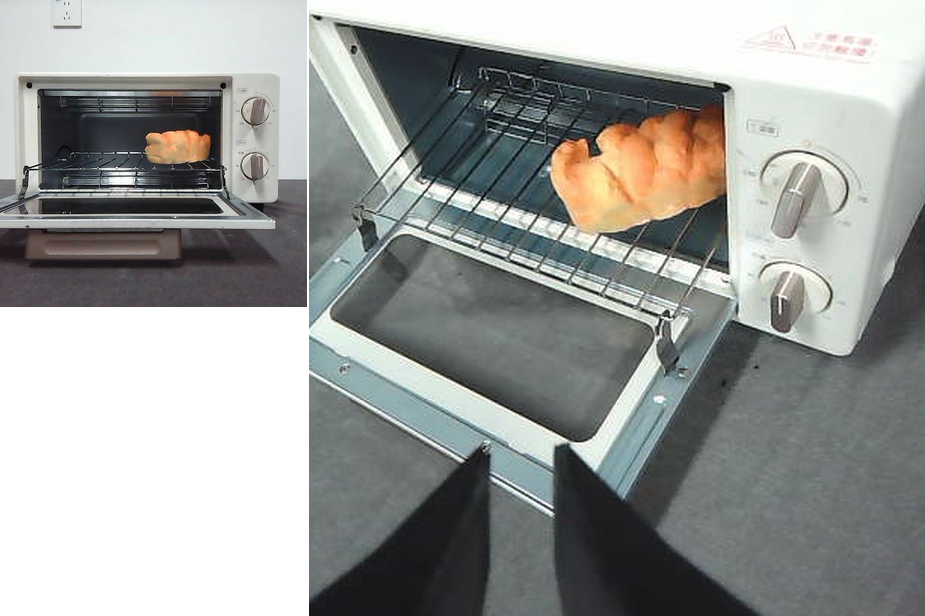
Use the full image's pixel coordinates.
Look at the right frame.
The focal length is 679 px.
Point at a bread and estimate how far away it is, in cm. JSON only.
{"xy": [643, 171], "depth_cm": 38.3}
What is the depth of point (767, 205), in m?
0.32
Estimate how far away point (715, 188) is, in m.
0.39
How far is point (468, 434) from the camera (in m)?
0.41
